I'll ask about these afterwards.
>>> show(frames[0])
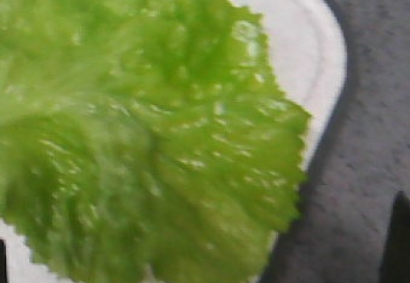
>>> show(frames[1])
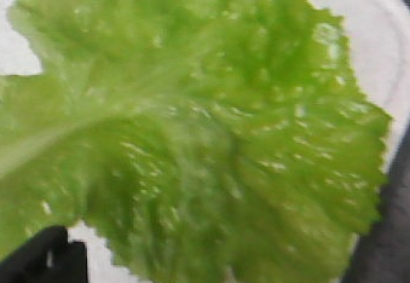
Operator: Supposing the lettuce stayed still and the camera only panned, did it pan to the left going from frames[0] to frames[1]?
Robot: Yes
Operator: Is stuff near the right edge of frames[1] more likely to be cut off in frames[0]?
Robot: No
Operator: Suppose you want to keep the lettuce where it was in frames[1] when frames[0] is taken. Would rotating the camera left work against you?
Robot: No
